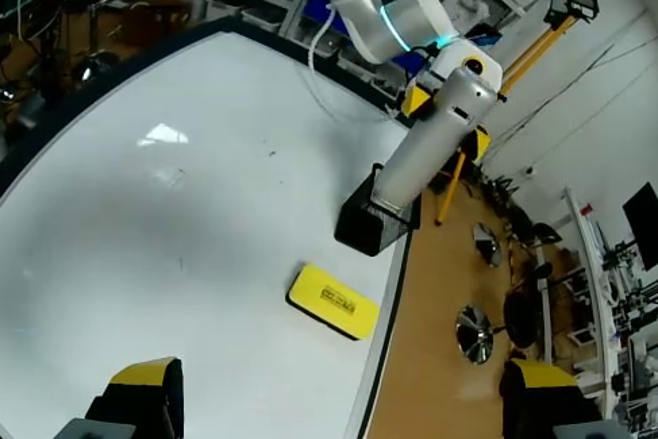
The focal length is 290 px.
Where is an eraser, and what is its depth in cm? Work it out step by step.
Pixel: (334, 300)
Endpoints: (293, 279), (375, 327)
Size in the image = sqrt((375 - 293)^2 + (327 - 279)^2) = 95 px
Real size: about 11.7 cm
Distance = focal length * real size / size in the image = 290 * 11.7 / 95 = 35.7 cm
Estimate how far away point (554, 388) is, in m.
0.063
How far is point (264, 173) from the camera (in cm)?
39.8
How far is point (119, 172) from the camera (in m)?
0.287
